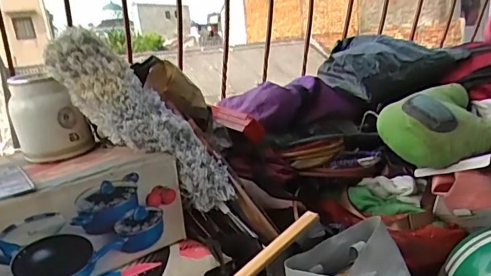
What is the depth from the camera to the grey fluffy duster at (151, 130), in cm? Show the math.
Opposite edges: (54, 38), (222, 206)
True size across the line of sight ≈ 40.9 cm
Size in pixels = √((222 - 54)² + (206 - 38)²) = 238 px
Focal length ≈ 460 px
Depth = focal length · true size / size in pixels = 460 · 40.9 / 238 = 79.1 cm
